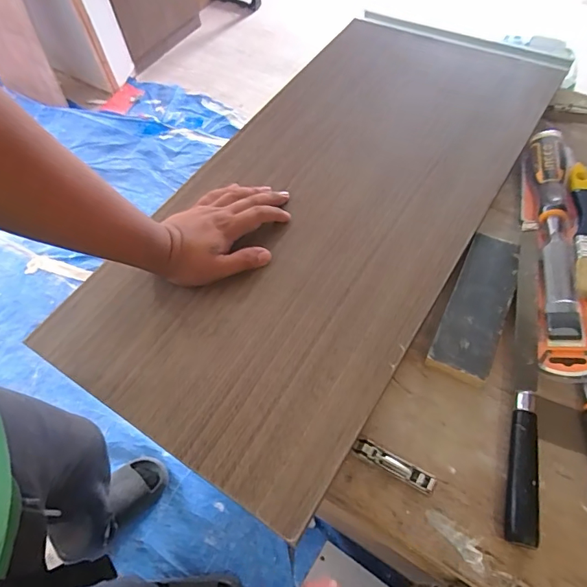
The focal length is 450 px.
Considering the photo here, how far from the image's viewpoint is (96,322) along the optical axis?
19.17 inches

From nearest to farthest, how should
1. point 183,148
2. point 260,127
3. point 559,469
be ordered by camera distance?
point 559,469 < point 260,127 < point 183,148

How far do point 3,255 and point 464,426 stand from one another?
161.5 centimetres

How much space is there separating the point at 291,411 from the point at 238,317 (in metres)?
0.118

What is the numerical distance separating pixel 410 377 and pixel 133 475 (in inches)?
35.04

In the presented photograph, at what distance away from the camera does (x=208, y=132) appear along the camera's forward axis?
1.779 m

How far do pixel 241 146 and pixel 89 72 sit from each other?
172.8cm

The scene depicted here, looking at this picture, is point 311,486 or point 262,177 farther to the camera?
point 262,177

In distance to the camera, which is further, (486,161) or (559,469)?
(486,161)

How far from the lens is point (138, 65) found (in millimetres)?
2091

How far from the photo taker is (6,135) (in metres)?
0.306

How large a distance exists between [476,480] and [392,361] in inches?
4.96

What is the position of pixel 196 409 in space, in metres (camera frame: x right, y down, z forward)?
(-0.091, 0.109, 0.424)

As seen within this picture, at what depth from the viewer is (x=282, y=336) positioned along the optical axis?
45.4 centimetres

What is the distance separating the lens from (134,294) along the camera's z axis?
0.500m

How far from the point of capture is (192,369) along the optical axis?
17.58 inches

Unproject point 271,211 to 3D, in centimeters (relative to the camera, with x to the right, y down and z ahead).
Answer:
(-2.5, -9.3, 51.3)

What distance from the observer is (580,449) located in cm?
40.9

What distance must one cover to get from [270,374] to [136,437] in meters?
0.900

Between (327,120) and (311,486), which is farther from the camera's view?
(327,120)

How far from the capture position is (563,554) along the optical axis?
369 mm

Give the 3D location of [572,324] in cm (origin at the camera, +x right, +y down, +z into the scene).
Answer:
(27.1, 3.1, 43.7)

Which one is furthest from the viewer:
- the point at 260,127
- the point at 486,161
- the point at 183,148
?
the point at 183,148
